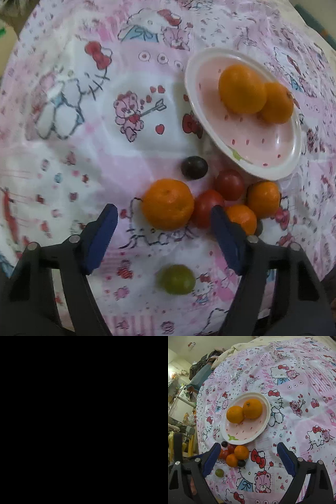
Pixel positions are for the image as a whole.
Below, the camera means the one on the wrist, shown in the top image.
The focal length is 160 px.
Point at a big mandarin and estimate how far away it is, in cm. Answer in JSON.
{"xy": [168, 204], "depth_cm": 11.8}
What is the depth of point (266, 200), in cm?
13.6
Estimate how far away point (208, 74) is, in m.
0.177
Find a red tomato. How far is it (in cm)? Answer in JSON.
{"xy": [206, 206], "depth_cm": 13.5}
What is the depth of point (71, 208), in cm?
11.6
